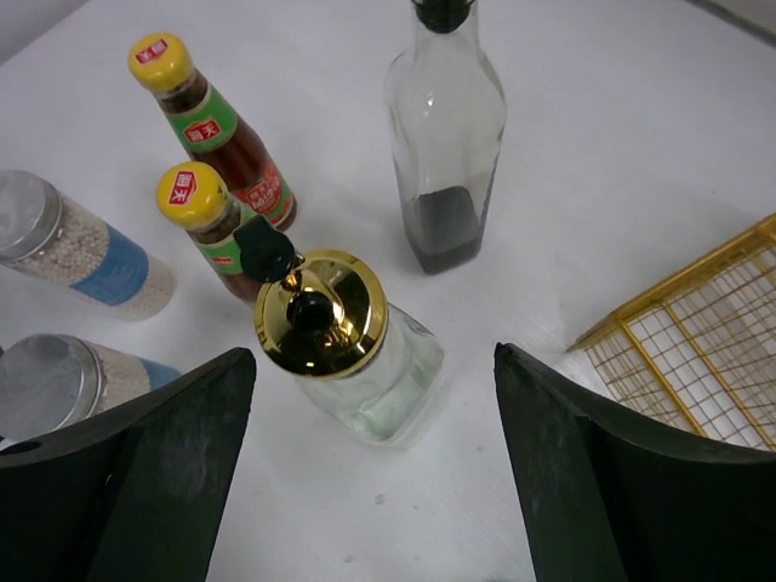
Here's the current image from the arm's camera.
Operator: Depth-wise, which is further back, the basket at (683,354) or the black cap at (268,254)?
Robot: The basket
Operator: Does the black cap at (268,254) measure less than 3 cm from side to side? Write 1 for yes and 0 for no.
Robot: 1
